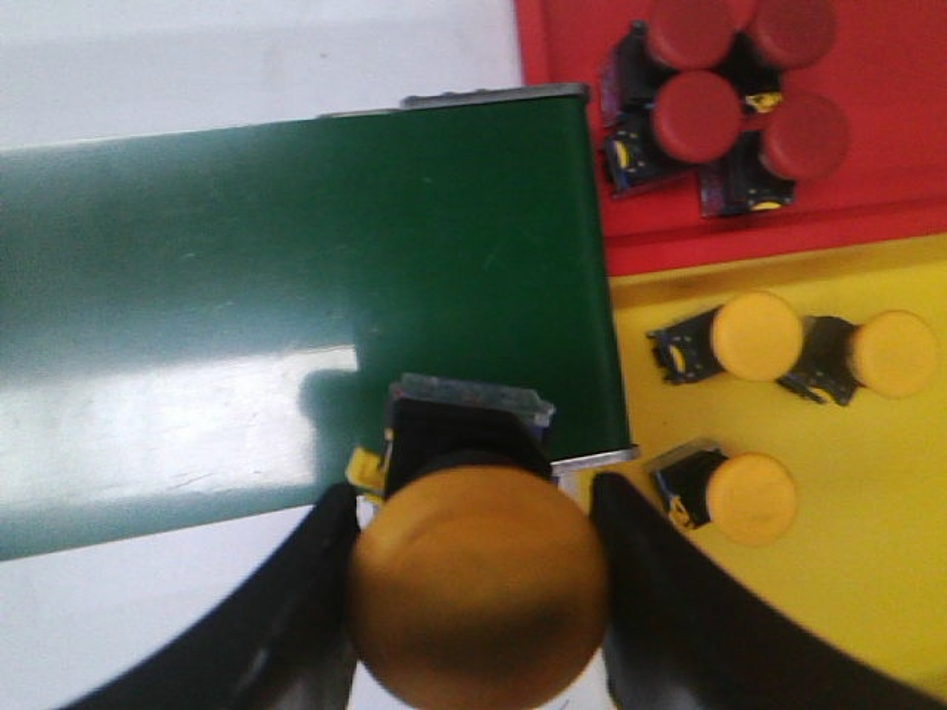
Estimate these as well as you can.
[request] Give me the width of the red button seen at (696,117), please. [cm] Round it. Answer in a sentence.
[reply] Measured across, the red button seen at (696,117) comes to 4 centimeters.
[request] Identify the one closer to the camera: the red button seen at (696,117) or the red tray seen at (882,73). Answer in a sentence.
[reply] Of the red button seen at (696,117) and the red tray seen at (882,73), the lower depth value goes to the red button.
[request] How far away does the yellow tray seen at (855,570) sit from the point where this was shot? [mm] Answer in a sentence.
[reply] The yellow tray seen at (855,570) is at a depth of 376 millimeters.
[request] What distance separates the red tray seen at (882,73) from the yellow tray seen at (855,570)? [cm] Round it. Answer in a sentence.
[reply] Measured point to point, the red tray seen at (882,73) and the yellow tray seen at (855,570) are 27 centimeters apart.
